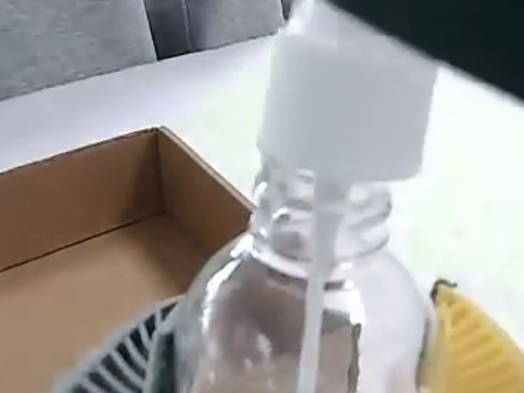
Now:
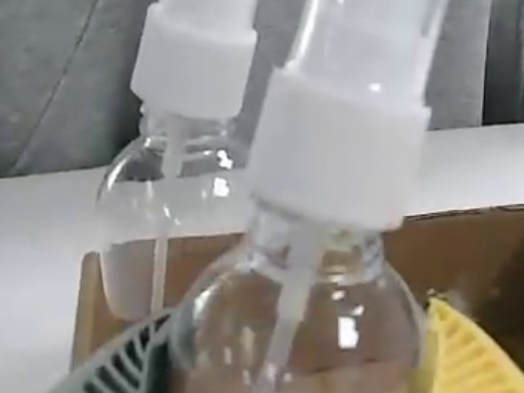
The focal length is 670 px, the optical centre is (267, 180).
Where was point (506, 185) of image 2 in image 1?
[171, 109]
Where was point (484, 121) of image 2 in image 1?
[158, 56]
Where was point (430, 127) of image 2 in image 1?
[117, 69]
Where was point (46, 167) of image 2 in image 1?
out of view
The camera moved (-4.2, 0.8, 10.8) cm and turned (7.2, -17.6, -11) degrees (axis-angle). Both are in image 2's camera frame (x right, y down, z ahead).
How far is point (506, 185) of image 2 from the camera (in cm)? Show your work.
Match in image 1: (171, 109)
Lens distortion: small
Without the rotation = (171, 109) rotated by (-7.2, 17.6, 11) degrees = (385, 196)
Shift in x = 385 - 506 = -121 px
Pixels from centre = 385 - 267 = 118 px
Depth = (focal length * move right - pixels from centre * move ahead) / shift = (670 * (-4.2) - 118 * 10.8) / (-121) = (-2814 - 1274.4) / (-121) = -4088.4 / (-121) = 33.8 cm
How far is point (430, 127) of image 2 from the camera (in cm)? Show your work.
Match in image 1: (117, 69)
Lens distortion: small
Without the rotation = (117, 69) rotated by (-7.2, 17.6, 11) degrees = (340, 149)
Shift in x = 340 - 430 = -90 px
Pixels from centre = 340 - 267 = 73 px
Depth = (focal length * move right - pixels from centre * move ahead) / shift = (670 * (-4.2) - 73 * 10.8) / (-90) = (-2814 - 788.4) / (-90) = -3602.4 / (-90) = 40.0 cm
